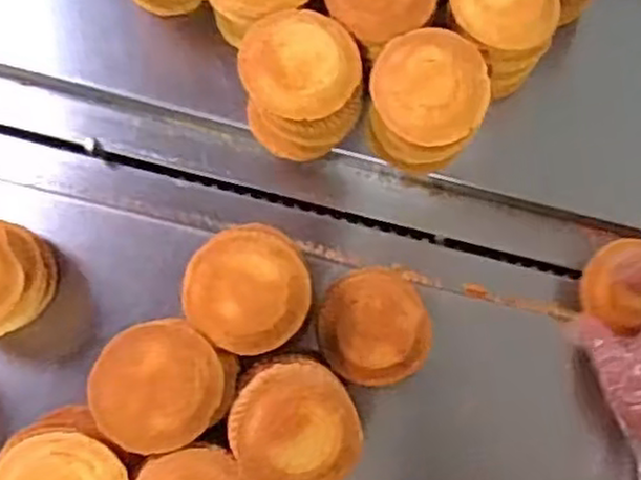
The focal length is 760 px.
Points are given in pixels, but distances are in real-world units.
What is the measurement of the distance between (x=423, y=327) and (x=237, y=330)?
0.387 ft

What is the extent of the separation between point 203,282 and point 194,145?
0.17 meters

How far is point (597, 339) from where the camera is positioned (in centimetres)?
48.2

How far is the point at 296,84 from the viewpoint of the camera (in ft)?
1.56

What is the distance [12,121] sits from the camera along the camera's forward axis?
0.62 meters

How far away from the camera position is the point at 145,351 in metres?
0.45

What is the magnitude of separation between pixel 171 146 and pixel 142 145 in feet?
0.07

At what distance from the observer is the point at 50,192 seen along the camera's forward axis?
22.93 inches

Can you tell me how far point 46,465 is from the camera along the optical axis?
0.45 metres

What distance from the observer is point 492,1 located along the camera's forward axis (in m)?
0.48

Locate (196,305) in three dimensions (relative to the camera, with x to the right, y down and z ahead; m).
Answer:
(-0.069, 0.039, 0.464)

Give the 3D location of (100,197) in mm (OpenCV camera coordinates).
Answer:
(-151, -29, 581)

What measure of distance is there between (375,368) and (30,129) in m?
0.32

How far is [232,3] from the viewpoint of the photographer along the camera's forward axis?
1.652ft

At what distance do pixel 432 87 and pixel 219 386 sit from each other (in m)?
0.22

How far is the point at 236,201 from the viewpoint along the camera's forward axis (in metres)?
0.60

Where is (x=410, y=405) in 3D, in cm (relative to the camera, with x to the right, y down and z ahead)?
(11.2, 20.3, 92.4)

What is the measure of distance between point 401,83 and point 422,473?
0.58m
